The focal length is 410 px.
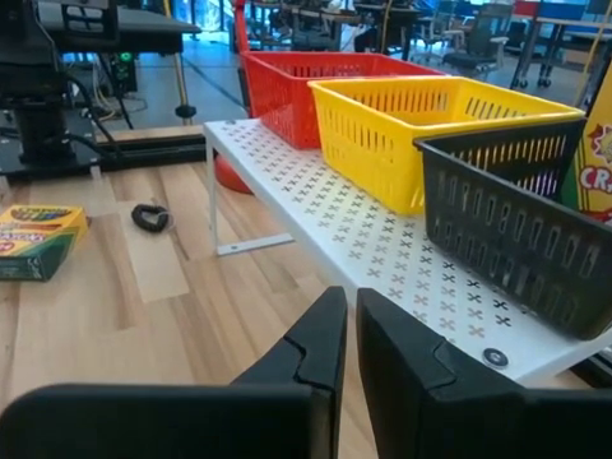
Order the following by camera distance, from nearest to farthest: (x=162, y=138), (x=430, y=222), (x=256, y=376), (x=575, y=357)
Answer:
(x=256, y=376) < (x=575, y=357) < (x=430, y=222) < (x=162, y=138)

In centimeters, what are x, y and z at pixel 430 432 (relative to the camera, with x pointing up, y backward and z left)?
(-2.9, -5.7, -1.8)

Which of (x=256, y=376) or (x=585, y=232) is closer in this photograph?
(x=256, y=376)

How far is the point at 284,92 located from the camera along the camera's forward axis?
1.020 ft

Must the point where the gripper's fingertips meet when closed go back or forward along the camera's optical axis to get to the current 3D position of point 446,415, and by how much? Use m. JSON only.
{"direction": "back", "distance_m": 0.057}

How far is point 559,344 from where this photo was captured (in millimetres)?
156

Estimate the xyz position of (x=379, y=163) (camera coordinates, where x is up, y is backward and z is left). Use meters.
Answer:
(0.038, -0.237, -0.042)

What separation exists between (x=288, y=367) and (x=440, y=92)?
325 millimetres

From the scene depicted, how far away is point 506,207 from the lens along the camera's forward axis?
0.522ft

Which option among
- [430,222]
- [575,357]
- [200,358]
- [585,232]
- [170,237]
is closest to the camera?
[585,232]

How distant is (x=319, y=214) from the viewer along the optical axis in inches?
9.35

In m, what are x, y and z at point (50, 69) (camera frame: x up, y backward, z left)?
(0.190, -0.494, 0.302)

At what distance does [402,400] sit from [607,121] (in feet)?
0.723

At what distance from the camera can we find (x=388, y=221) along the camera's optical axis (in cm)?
23.6

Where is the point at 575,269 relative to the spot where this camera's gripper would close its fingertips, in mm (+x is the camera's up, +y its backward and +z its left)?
(5, -33, -82)

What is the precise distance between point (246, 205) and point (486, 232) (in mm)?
396

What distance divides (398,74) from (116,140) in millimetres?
455

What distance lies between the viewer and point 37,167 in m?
0.545

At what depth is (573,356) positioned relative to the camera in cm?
15.6

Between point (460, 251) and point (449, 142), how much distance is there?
5.6cm

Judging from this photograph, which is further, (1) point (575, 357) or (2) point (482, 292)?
(2) point (482, 292)

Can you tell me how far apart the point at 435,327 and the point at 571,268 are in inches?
2.10

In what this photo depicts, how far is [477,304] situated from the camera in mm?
175

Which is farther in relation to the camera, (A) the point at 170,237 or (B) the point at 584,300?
(A) the point at 170,237

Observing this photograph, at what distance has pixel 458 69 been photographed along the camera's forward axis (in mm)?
4320

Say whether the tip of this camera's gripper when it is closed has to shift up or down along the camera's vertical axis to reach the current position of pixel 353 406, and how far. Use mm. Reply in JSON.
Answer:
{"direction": "down", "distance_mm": 105}

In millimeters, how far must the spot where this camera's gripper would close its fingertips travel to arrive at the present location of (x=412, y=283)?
84
